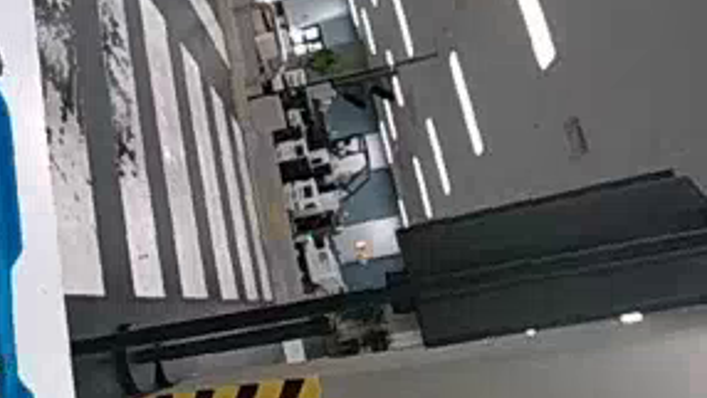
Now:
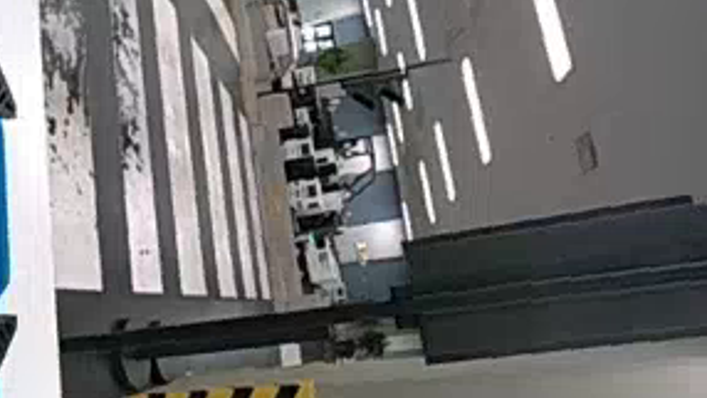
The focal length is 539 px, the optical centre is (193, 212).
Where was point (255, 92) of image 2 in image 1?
[246, 97]
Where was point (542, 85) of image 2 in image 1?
[530, 75]
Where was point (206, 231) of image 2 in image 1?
[204, 234]
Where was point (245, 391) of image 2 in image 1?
[251, 388]
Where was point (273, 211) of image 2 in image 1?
[270, 214]
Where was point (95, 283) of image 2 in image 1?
[97, 288]
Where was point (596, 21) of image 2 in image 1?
[577, 9]
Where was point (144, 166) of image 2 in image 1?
[140, 172]
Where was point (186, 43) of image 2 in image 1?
[176, 50]
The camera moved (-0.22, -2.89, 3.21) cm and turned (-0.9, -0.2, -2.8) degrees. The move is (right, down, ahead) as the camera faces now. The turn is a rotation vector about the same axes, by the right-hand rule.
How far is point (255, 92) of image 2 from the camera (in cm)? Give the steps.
Same point in image 1: (246, 97)
Lens distortion: small
With the camera's turn undone = (246, 97) rotated by (0.9, 0.2, 2.8) degrees = (254, 91)
Parallax in x = 254 - 255 = -1 px, too small to triangulate
Depth by eye ~ 706.7 cm
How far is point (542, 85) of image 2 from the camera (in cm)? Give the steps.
Same point in image 1: (530, 75)
Lens distortion: small
With the camera's turn undone = (530, 75) rotated by (0.9, 0.2, 2.8) degrees = (540, 82)
Parallax in y = 82 - 85 = -3 px, too small to triangulate
Depth by eye ~ 426.0 cm
